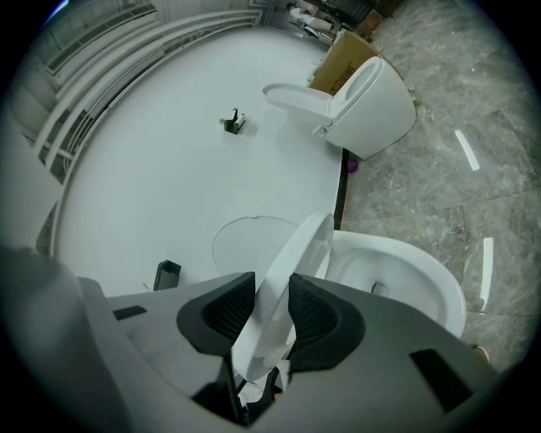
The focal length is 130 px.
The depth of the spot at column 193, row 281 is 649 millimeters.
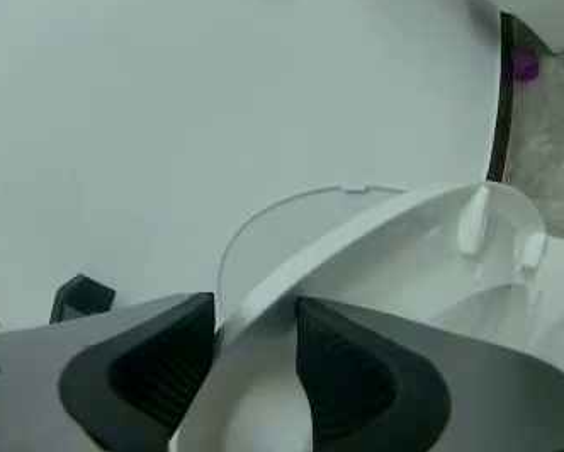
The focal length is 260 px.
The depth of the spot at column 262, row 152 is 580 millimeters.
